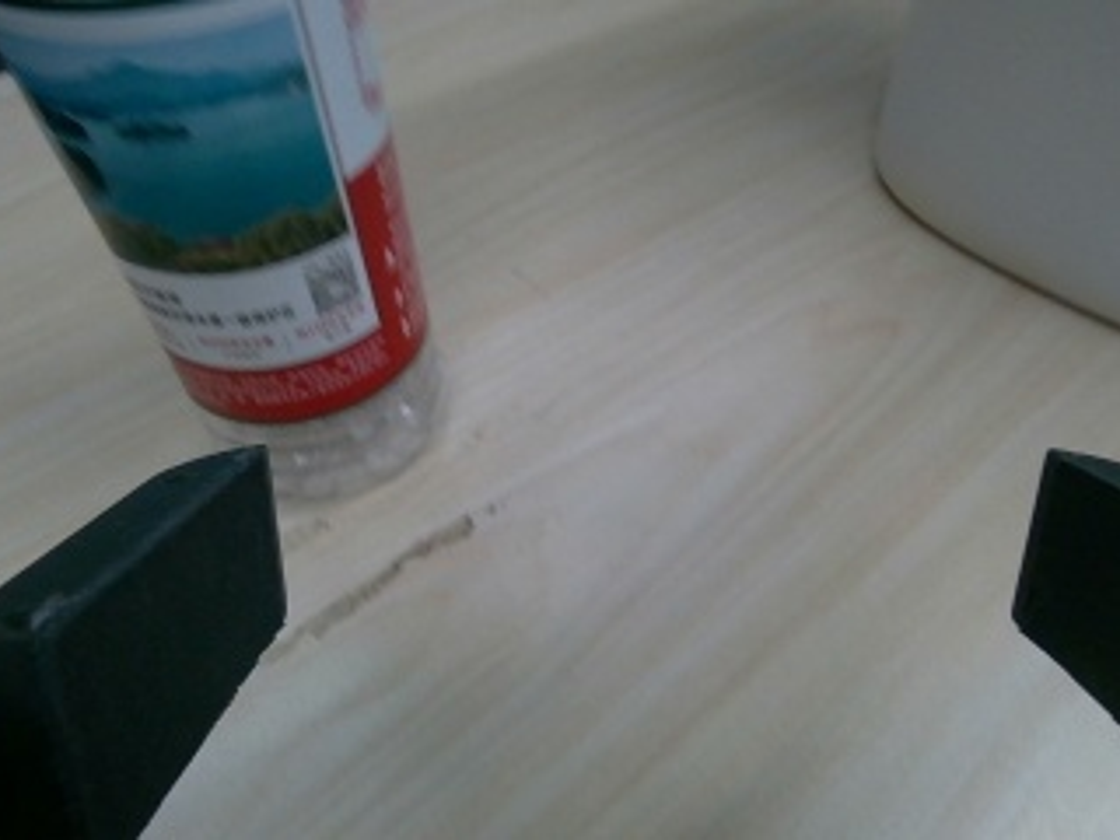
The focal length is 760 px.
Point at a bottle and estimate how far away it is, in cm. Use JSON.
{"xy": [208, 103], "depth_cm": 11.7}
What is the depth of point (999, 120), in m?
0.231
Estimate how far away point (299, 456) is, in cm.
18.1
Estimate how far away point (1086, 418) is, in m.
0.219
